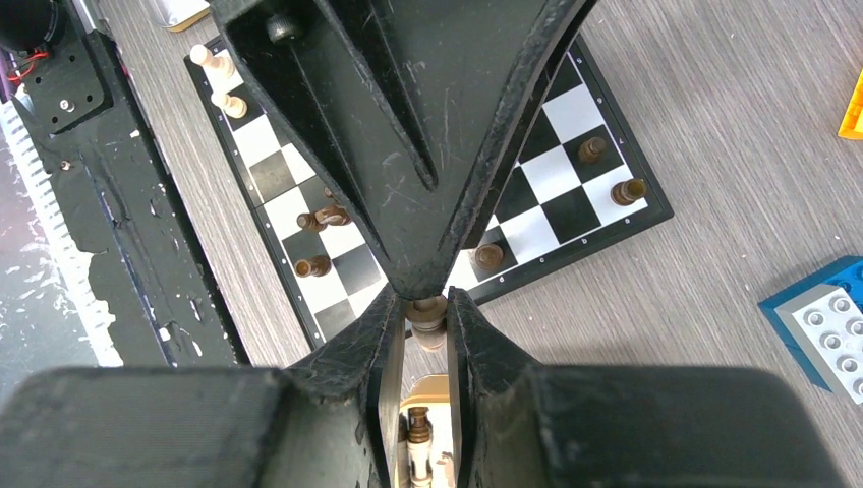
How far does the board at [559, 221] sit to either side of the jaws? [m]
0.091 right
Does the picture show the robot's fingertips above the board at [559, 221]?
no
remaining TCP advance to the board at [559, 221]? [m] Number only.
0.128
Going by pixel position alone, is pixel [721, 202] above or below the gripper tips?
above
